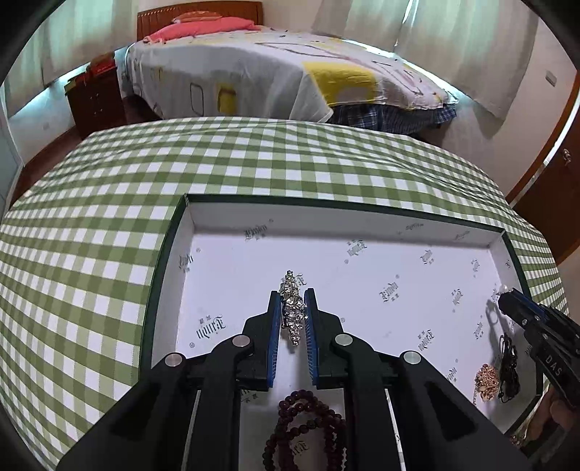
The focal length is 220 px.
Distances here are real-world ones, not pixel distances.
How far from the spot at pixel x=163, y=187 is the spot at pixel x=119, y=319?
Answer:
4.9 inches
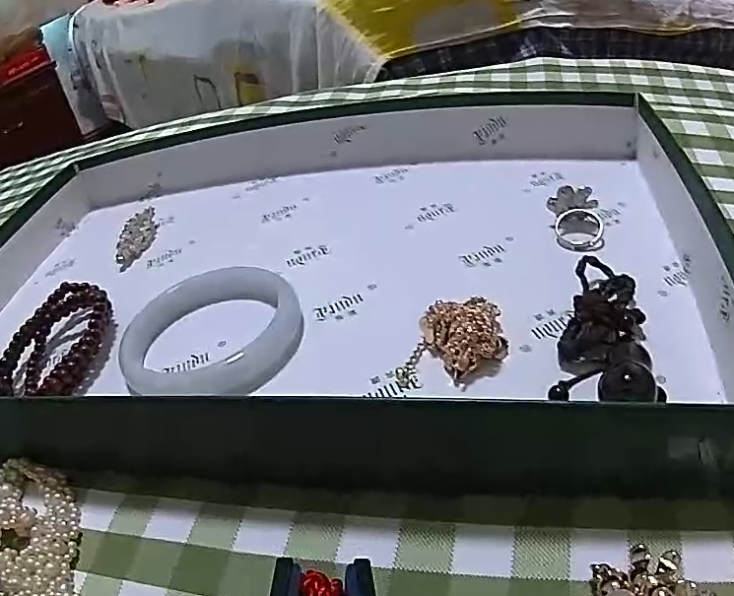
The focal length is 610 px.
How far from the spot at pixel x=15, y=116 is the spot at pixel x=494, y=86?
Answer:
77.8 inches
